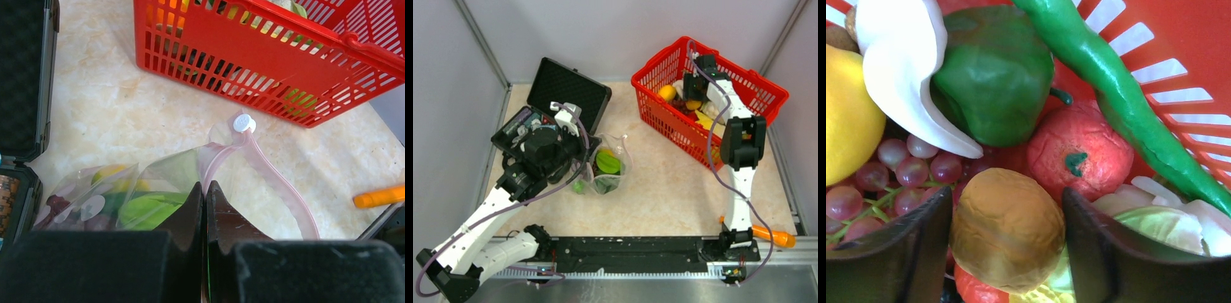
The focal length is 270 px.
Tell me: the red fruit located at column 1079, row 148 or pixel column 1223, row 53, which is nearer the camera?
Pixel column 1223, row 53.
Tell me: pixel column 1043, row 131 or the long green chili located at column 1121, row 95, which is nearer the camera?
The long green chili located at column 1121, row 95.
Tell me: pixel column 1211, row 29 or the green pepper located at column 997, row 69, which is nearer the camera?
Pixel column 1211, row 29.
Tell me: pixel column 920, row 226 or pixel column 1030, row 118, which is nearer the camera?
Pixel column 920, row 226.
What's the z-distance of pixel column 1212, row 51 from the camera? Report lengths in cm. Roughly is fine.
~9 cm.
